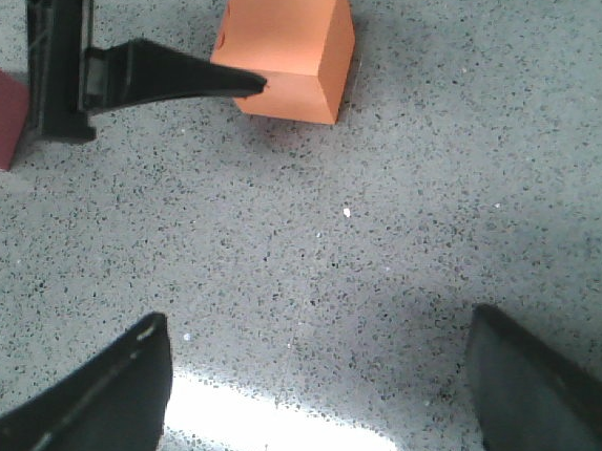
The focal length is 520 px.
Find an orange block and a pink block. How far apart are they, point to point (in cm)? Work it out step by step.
Orange block: pixel (287, 29), depth: about 27.2 cm
Pink block: pixel (7, 95), depth: about 34.1 cm
Gap across the image: about 18.8 cm
Depth gap = 34.1 - 27.2 = 6.9 cm
Distance = sqrt(gap across the image^2 + depth gap^2) = sqrt(18.8^2 + 6.9^2) = 20.0 cm
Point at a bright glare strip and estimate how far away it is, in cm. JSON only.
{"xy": [306, 442], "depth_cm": 27.0}
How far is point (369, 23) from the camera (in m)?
0.335
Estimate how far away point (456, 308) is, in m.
0.275
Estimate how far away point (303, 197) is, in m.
0.309
